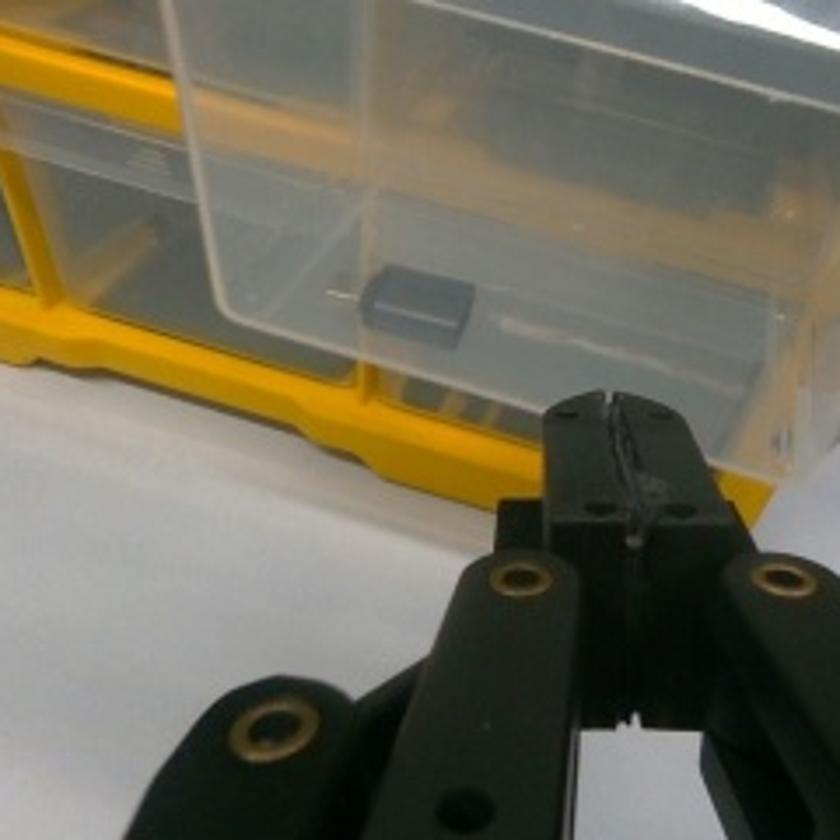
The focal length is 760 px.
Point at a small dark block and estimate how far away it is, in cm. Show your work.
Location: (414, 302)
Endpoints: (367, 293), (465, 318)
Span in pixels = √((465 − 367)² + (318 − 293)²) = 101 px
Physical span ≈ 1.9 cm
Distance = focal length × physical span ÷ span in pixels = 760 × 1.9 ÷ 101 = 14.3 cm
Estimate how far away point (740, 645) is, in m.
0.068
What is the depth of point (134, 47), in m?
0.201
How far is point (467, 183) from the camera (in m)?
0.198
